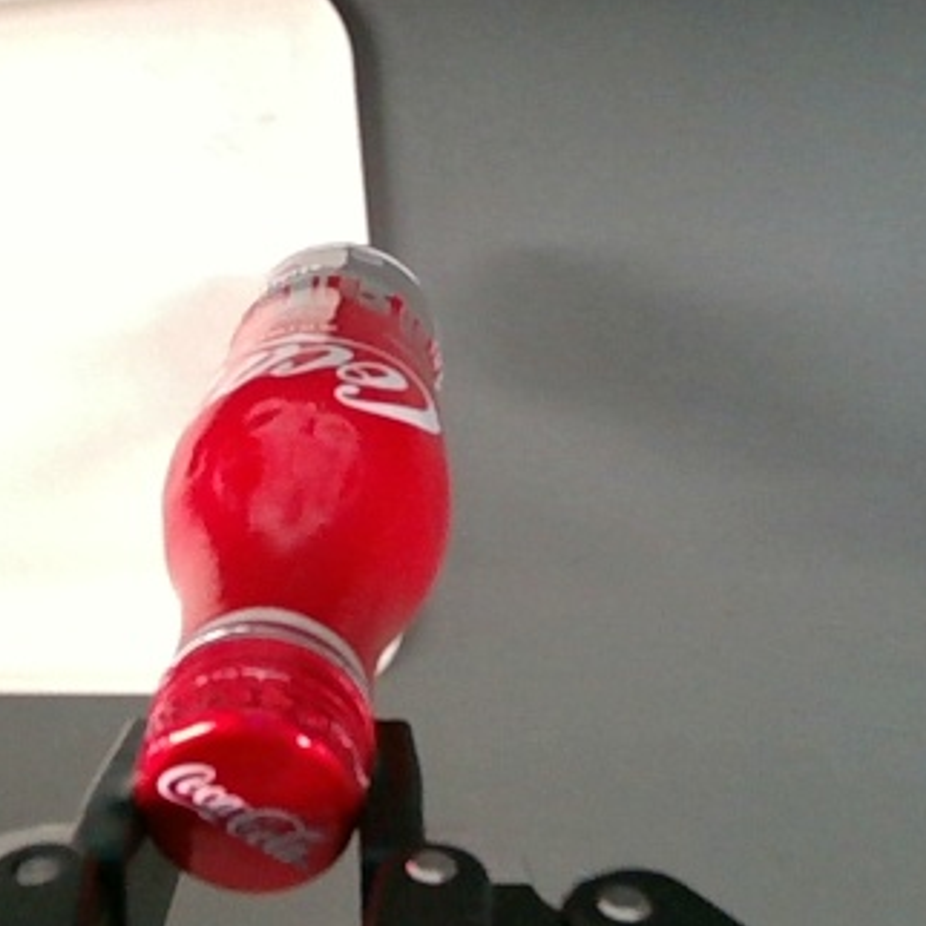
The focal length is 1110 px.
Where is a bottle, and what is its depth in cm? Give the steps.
Pixel: (309, 484)
Opposite edges: (169, 555), (432, 584)
Size in the image = sqrt((432 - 169)^2 + (584 - 555)^2) = 265 px
Physical size ≈ 4.0 cm
Depth = focal length * physical size / size in the image = 1110 * 4.0 / 265 = 16.8 cm
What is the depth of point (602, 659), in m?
0.414
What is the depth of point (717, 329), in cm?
37.3
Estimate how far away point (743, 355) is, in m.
0.374
